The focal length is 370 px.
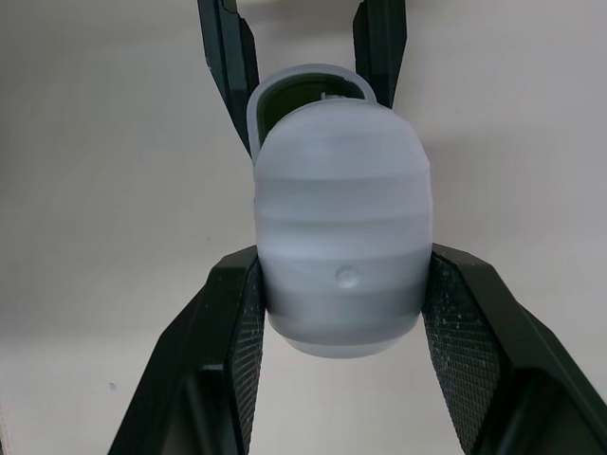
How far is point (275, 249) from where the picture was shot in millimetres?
82

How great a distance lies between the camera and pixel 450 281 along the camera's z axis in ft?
0.250

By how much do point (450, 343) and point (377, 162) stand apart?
1.60 inches

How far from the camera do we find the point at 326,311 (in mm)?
80

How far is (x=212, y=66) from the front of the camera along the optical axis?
0.403ft

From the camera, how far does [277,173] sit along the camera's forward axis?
0.081 m

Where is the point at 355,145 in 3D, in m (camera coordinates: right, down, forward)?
(0.010, -0.017, 0.078)

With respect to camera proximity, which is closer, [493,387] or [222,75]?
[493,387]

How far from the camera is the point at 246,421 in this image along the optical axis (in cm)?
6.9

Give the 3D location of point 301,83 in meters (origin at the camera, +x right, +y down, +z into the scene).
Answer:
(-0.001, -0.044, 0.114)

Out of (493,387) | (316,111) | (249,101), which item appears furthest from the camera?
(249,101)

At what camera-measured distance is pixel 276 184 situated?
3.19 inches

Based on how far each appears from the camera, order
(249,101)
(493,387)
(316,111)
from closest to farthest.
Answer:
1. (493,387)
2. (316,111)
3. (249,101)

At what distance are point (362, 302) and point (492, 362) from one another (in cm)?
2.7

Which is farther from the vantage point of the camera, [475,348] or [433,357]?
[433,357]

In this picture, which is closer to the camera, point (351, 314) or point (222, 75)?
point (351, 314)

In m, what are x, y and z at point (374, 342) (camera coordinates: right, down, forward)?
(0.016, 0.026, 0.084)

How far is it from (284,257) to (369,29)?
0.081 m

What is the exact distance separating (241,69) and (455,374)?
0.352ft

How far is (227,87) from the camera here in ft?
0.410

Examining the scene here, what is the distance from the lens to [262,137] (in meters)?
0.113

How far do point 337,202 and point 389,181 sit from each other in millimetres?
12
